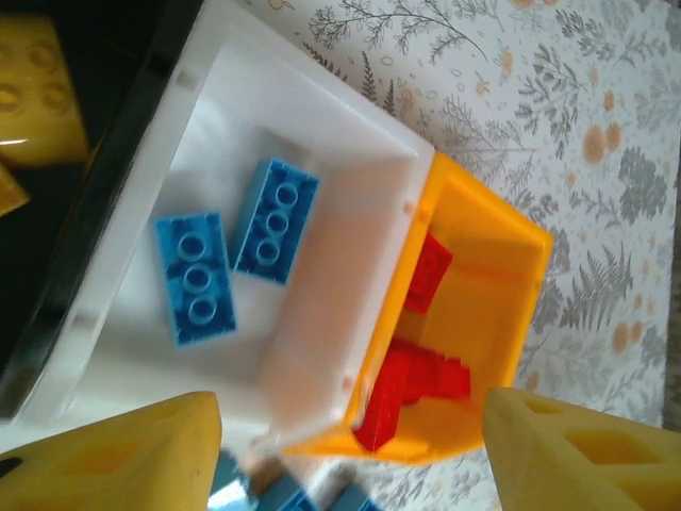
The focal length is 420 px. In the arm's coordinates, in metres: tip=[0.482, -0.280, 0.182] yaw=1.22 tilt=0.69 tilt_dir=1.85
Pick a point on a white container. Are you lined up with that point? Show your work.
White container: at (320, 352)
Going straight down, the gripper lands at: (200, 311)
Error right in the picture ≈ 0.046 m
Error up in the picture ≈ -0.019 m
Picture right, in the arm's axes = (cos(yaw), sin(yaw)) = (cos(1.22), sin(1.22)) = (0.344, 0.939)
Picture up, in the arm's axes = (-sin(yaw), cos(yaw)) = (-0.939, 0.344)
Move = error right * picture right + error up * picture up = 0.046 * (0.344, 0.939) + (-0.019) * (-0.939, 0.344) = (0.034, 0.037) m
Target = tip + move = (0.482, -0.280) + (0.034, 0.037) = (0.516, -0.243) m
Distance to move = sqrt(0.034^2 + 0.037^2) = 0.050 m
Lined up (within 0.02 m)? 0.050 >= 0.02, so no
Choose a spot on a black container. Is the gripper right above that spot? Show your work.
Black container: at (101, 203)
Going straight down, the gripper lands at: (200, 311)
Error right in the picture ≈ -0.044 m
Error up in the picture ≈ 0.050 m
Picture right, in the arm's axes = (cos(yaw), sin(yaw)) = (cos(1.22), sin(1.22)) = (0.344, 0.939)
Picture up, in the arm's axes = (-sin(yaw), cos(yaw)) = (-0.939, 0.344)
Move = error right * picture right + error up * picture up = -0.044 * (0.344, 0.939) + 0.050 * (-0.939, 0.344) = (-0.062, -0.024) m
Target = tip + move = (0.482, -0.280) + (-0.062, -0.024) = (0.420, -0.304) m
Distance to move = sqrt((-0.062)^2 + (-0.024)^2) = 0.066 m
Lined up (within 0.02 m)? 0.066 >= 0.02, so no
